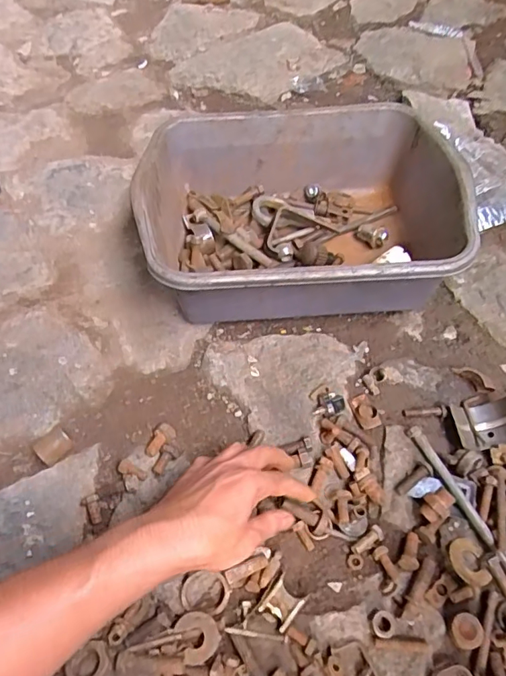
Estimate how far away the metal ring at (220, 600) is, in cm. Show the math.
Edge pixels: (180, 592), (231, 592)
True span ≈ 4.4 cm
Apparent span = 231 - 180 = 51 px
Focal length ≈ 500 px
Depth = focal length · true span / apparent span = 500 · 4.4 / 51 = 43.1 cm
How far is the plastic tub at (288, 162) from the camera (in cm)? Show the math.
Edge pixels: (135, 224), (476, 200)
True span ≈ 39.4 cm
Apparent span = √((476 - 135)² + (224 - 200)²) = 342 px
Depth = focal length · true span / apparent span = 500 · 39.4 / 342 = 57.6 cm
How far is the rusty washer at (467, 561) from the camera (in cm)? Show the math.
Edge pixels: (459, 537), (478, 588)
True span ≈ 4.6 cm
Apparent span = √((478 - 459)² + (588 - 537)²) = 54 px
Depth = focal length · true span / apparent span = 500 · 4.6 / 54 = 42.6 cm
